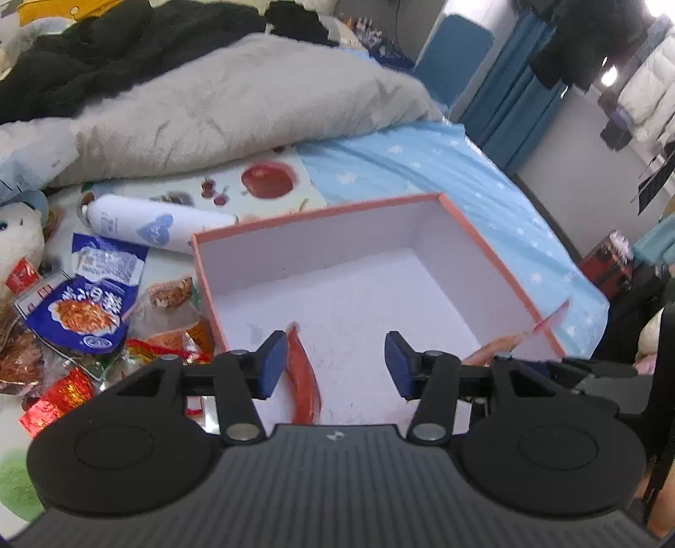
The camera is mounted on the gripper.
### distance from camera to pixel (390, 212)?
approximately 40.4 centimetres

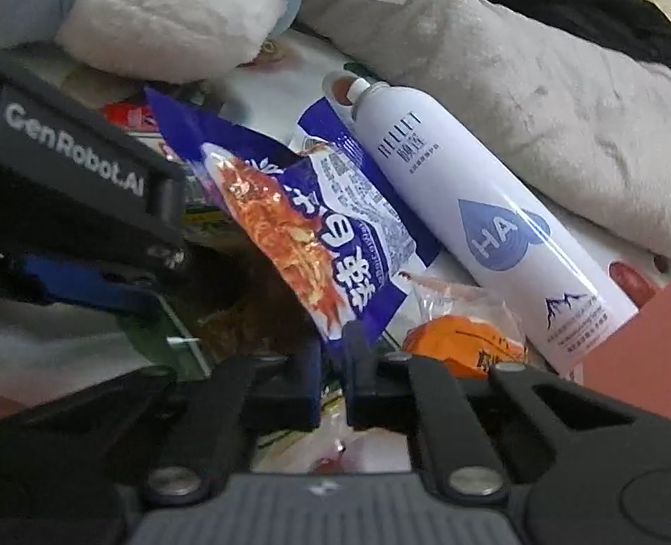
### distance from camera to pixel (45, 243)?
approximately 10.2 centimetres

